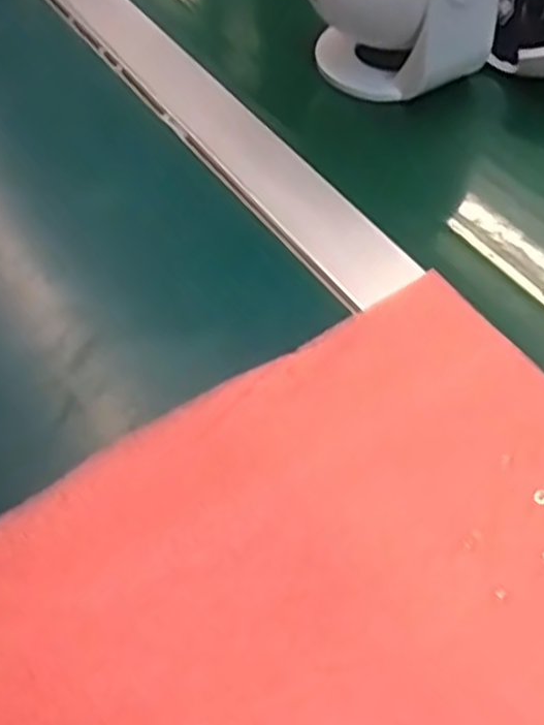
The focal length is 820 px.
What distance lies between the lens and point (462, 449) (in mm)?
314

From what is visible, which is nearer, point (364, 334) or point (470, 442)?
point (470, 442)

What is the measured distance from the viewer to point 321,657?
26.6 centimetres

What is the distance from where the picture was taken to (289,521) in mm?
299

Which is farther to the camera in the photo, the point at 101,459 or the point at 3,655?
the point at 101,459

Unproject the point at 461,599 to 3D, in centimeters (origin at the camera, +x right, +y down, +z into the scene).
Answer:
(6.5, 8.1, 27.8)

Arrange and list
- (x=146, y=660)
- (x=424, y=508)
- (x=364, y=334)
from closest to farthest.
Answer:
(x=146, y=660) < (x=424, y=508) < (x=364, y=334)

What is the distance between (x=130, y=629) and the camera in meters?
0.279

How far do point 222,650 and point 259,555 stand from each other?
3.6cm

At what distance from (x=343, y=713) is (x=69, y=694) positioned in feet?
0.295

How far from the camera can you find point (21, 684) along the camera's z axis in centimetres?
27.2

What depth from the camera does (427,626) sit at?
0.895 feet

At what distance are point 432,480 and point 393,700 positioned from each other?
0.269 ft

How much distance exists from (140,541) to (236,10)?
1.298 m

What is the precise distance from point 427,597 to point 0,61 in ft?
1.410

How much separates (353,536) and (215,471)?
0.059 m

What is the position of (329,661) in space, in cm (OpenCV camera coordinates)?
(1.9, 9.7, 26.6)

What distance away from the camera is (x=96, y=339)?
37.8 centimetres

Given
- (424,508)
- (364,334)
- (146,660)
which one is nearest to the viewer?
(146,660)

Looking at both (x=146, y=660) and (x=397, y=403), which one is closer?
(x=146, y=660)

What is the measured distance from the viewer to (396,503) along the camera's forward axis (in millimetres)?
303

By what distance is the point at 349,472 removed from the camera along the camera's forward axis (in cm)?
31.1

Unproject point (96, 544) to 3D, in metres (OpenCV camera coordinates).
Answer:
(-0.064, 0.066, 0.299)
